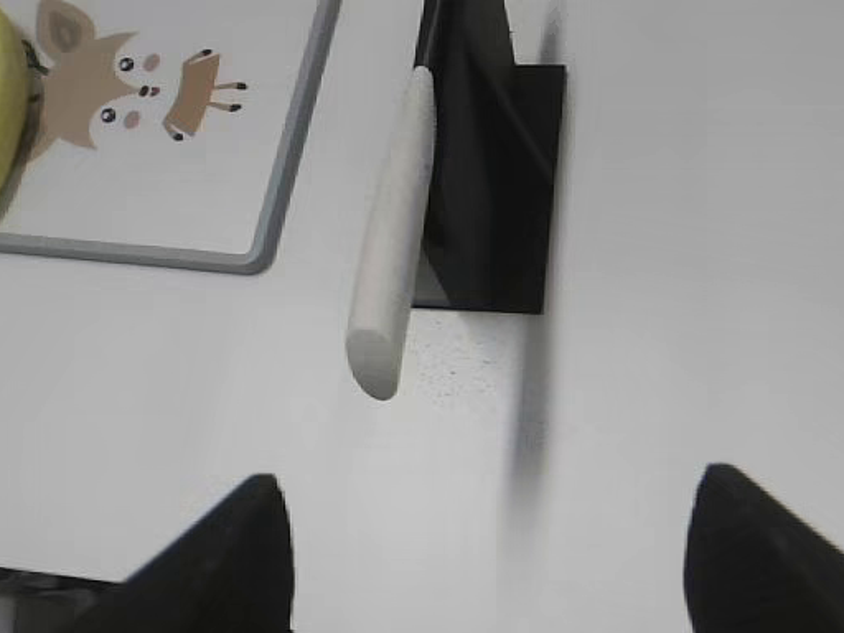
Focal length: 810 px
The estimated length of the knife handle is 5 inches.
